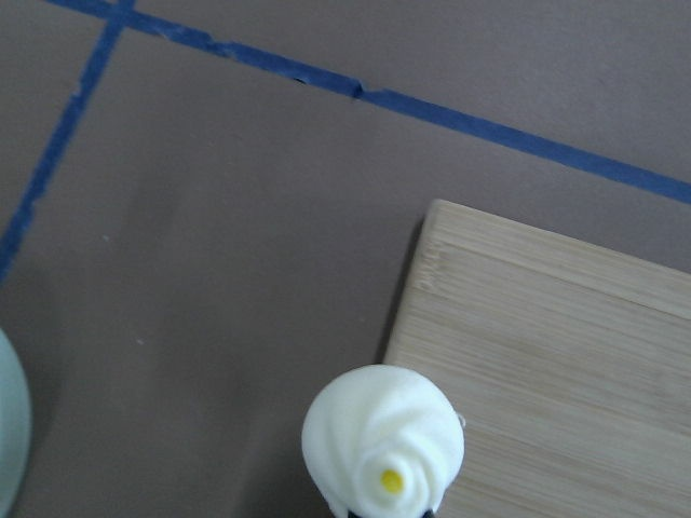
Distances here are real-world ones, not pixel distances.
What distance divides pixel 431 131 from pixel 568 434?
0.15 meters

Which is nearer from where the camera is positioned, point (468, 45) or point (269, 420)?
point (269, 420)

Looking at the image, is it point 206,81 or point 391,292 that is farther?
point 206,81

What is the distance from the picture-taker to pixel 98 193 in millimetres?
236

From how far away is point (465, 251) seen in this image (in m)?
0.21

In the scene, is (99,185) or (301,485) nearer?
(301,485)

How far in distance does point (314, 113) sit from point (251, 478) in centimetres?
16.9

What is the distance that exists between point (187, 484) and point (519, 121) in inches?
8.84

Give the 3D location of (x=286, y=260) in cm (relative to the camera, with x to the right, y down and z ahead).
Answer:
(-2.8, 0.2, 23.0)

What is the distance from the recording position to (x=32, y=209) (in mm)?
235

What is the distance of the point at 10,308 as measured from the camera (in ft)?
0.74

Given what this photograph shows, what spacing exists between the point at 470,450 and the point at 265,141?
16.5cm

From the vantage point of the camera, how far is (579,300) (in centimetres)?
21.1

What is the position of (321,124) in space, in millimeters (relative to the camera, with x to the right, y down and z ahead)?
(-12, -65, 243)

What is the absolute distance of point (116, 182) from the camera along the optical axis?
0.779 feet

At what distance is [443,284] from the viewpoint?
212 mm

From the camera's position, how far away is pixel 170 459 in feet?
0.70

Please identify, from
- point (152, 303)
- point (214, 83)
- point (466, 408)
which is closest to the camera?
point (466, 408)

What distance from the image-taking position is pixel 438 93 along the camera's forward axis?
0.25 meters

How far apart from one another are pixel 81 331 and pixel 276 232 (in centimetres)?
9.8

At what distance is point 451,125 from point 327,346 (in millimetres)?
122

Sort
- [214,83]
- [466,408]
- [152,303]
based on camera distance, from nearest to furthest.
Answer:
[466,408] < [152,303] < [214,83]

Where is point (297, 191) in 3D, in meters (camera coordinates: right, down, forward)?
(-0.023, -0.031, 0.237)
